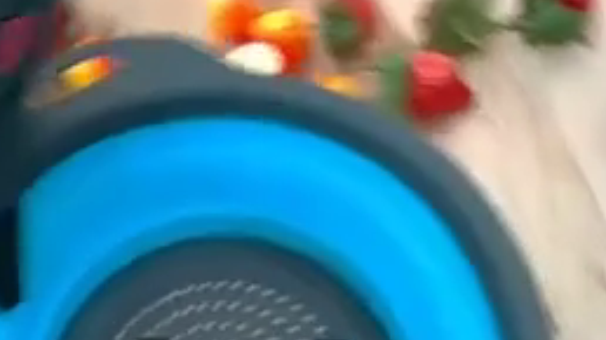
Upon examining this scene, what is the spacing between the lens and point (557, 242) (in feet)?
1.219

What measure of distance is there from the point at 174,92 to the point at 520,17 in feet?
0.696

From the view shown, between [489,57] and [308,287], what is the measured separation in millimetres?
203

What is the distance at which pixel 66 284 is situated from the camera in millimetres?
256

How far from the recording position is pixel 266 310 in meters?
0.254

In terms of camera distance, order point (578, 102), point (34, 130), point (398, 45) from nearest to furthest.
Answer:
point (34, 130) → point (578, 102) → point (398, 45)

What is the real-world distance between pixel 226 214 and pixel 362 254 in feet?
0.152

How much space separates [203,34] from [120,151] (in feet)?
0.752

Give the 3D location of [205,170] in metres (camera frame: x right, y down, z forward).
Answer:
(-0.032, 0.000, 0.250)

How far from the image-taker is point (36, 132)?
23.9 centimetres

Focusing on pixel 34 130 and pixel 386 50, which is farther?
pixel 386 50

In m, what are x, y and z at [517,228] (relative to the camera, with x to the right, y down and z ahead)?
(0.098, 0.028, 0.379)

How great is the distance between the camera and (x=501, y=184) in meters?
0.387

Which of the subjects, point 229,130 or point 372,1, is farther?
point 372,1

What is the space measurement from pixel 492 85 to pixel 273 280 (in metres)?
0.196

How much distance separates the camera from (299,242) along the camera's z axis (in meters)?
0.253

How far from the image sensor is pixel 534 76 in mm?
400

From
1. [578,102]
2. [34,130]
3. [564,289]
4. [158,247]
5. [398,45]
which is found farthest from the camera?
[398,45]

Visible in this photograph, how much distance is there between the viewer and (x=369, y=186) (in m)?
0.245

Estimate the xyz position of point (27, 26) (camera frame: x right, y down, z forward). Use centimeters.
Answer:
(-6.6, -3.5, 17.9)

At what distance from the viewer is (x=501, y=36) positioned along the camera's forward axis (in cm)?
41.1

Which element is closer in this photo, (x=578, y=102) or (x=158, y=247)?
(x=158, y=247)

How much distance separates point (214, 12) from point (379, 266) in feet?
0.770
